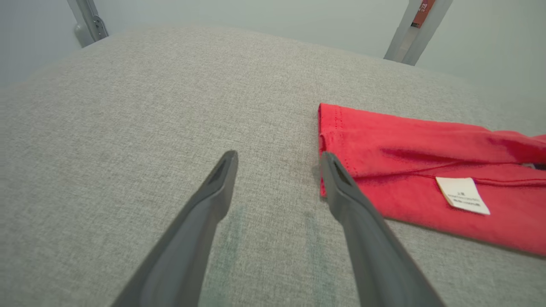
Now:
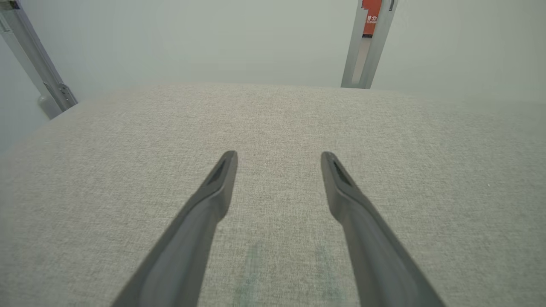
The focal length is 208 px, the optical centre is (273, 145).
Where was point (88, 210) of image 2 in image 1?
[150, 122]
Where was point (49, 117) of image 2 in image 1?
[81, 45]
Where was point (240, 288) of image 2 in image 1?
[307, 213]
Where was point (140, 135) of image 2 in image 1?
[196, 65]
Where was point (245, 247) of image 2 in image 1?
[311, 179]
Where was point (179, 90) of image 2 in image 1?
[229, 33]
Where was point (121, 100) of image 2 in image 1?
[171, 32]
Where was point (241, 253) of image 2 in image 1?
[306, 183]
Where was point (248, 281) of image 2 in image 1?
[314, 208]
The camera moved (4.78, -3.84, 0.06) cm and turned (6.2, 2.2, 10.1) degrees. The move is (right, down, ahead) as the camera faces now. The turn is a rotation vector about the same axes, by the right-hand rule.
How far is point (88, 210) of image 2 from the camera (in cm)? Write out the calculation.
Same point in image 1: (150, 122)
Lens distortion: too large to triangulate
Depth by eye ≈ 17.1 cm
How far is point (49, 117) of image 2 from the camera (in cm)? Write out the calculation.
Same point in image 1: (81, 45)
Lens distortion: too large to triangulate
Depth by eye ≈ 61.7 cm
